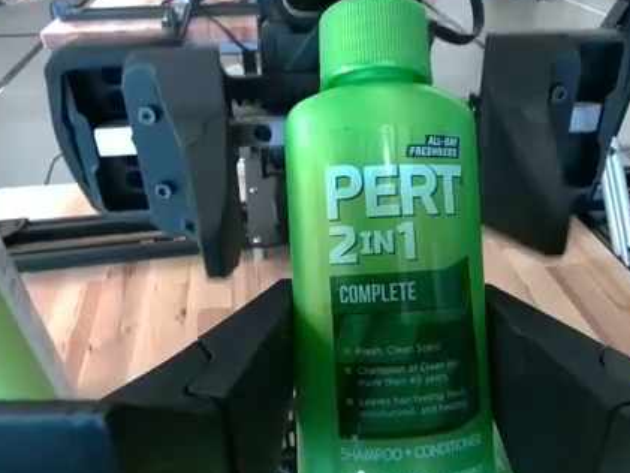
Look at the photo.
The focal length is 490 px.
How far is the point at (440, 315) from where the picture was taken?
A: 86 mm
B: 171 mm
C: 43 mm
A
the depth at the small green shampoo bottle @ (383, 240)?
A: 87 mm
B: 31 mm
C: 51 mm
A
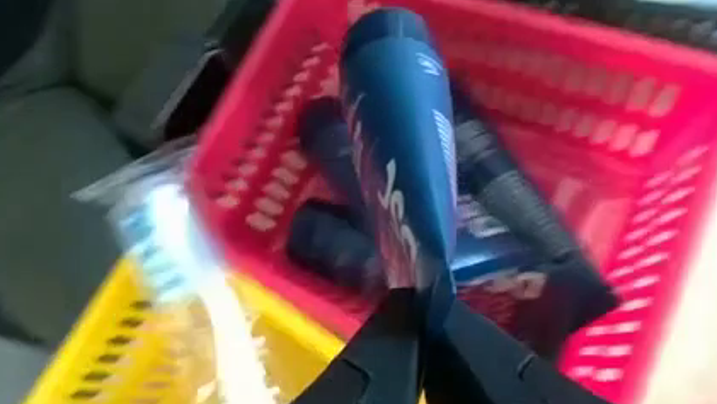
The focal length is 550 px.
How far is the point at (74, 60) from where the picture was taken?
A: 601 mm
B: 857 mm
C: 422 mm
A
the depth at the point at (7, 91)?
A: 572 mm
B: 329 mm
A
